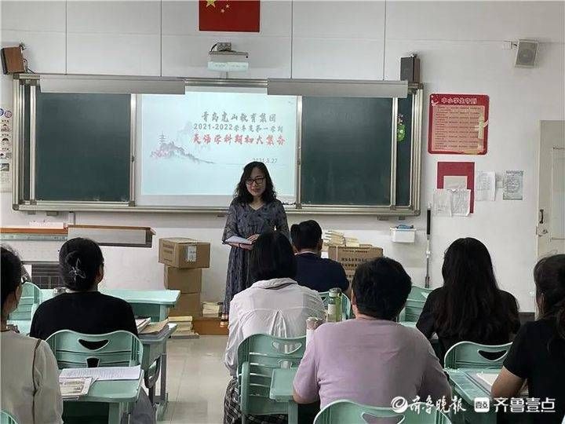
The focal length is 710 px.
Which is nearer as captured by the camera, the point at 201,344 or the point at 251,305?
the point at 251,305

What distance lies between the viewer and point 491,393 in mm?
2260

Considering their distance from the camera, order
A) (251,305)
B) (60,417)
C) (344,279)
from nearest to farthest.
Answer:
(60,417), (251,305), (344,279)

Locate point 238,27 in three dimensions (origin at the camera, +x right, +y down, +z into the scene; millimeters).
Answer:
(-406, -1691, 6508)

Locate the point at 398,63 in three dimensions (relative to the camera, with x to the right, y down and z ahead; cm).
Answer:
(107, -137, 659)

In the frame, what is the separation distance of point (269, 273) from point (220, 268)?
3629mm

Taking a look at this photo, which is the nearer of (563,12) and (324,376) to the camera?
(324,376)

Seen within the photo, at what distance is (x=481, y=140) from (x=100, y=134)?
138 inches

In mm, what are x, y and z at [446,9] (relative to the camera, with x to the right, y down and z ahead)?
(1534, -1885, 6637)

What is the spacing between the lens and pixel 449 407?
2189 millimetres

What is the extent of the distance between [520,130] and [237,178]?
270cm

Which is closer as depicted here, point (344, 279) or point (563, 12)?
point (344, 279)

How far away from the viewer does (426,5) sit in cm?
663

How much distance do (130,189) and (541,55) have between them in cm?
402

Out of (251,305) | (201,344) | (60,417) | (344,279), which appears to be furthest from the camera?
(201,344)

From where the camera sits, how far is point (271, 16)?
21.4 ft

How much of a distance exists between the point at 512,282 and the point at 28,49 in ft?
16.3

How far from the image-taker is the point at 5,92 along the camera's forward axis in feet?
21.1

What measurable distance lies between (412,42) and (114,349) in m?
4.80

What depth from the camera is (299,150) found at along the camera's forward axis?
652 centimetres

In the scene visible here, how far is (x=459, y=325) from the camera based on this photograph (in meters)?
2.92

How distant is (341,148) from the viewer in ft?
21.5

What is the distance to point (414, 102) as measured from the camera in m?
6.54
